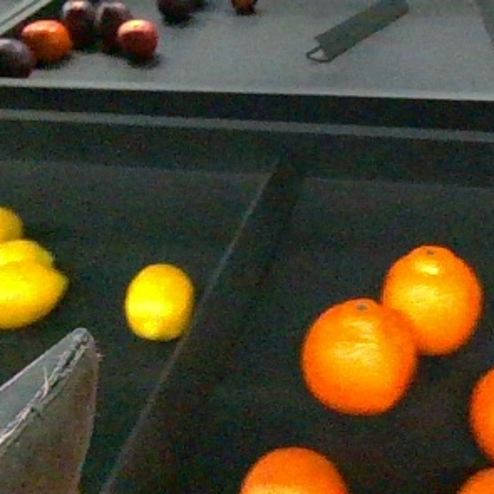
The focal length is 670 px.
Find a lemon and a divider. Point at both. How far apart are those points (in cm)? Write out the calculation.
Lemon: pixel (159, 300), depth ≈ 63.4 cm
Divider: pixel (218, 300), depth ≈ 63.9 cm
Offset in the image plane ≈ 5.5 cm
Depth offset = 63.9 − 63.4 = 0.5 cm
Distance = √(offset in the image plane² + depth offset²) = √(5.5² + 0.5²) = 5.5 cm
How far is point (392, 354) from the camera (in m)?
0.542
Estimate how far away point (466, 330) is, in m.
0.603
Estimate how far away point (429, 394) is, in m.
0.597
